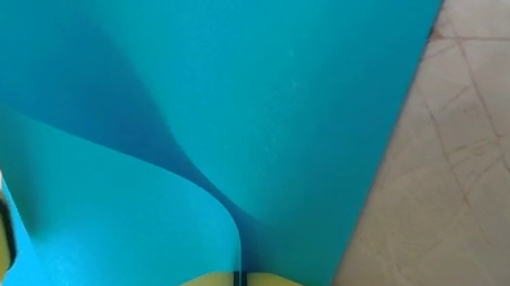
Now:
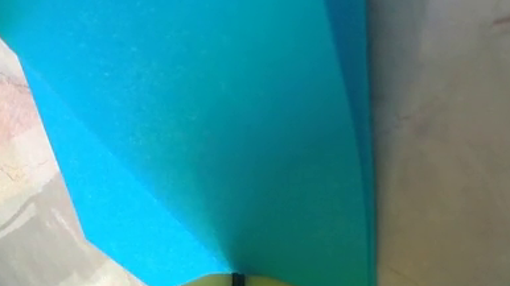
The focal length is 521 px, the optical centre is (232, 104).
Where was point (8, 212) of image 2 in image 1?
out of view
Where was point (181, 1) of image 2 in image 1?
[196, 240]
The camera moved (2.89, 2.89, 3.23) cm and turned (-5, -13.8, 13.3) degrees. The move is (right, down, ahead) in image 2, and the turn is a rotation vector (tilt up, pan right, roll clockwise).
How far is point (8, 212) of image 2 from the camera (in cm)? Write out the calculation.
Same point in image 1: out of view, so can't triangulate
Depth by eye: about 21.1 cm
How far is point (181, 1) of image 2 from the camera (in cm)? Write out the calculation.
Same point in image 1: (196, 240)
Lens distortion: small
Corrected for the turn = (196, 240) rotated by (5, 13.8, -13.3) degrees = (348, 185)
Shift in y = 185 - 1 = 184 px
Pixels from centre = 185 - 104 = 81 px
Depth = (focal length * move down - pixels from centre * move ahead) / shift = (521 * 2.89 - 81 * 3.23) / 184 = (1505.69 - 261.63) / 184 = 1244.06 / 184 = 6.8 cm
